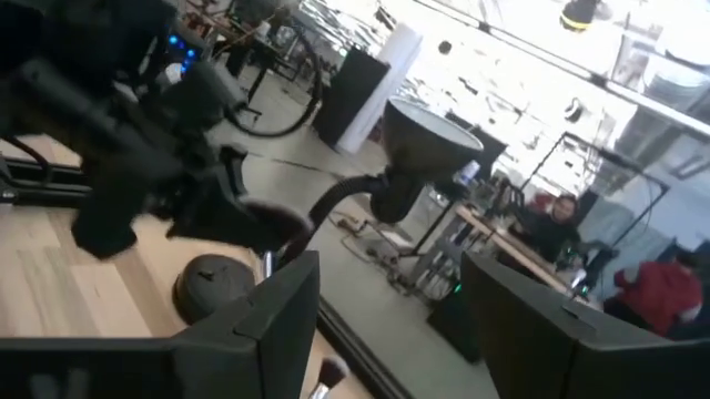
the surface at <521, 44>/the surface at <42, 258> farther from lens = surface at <521, 44>
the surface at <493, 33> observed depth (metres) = 4.26
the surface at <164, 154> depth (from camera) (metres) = 0.22
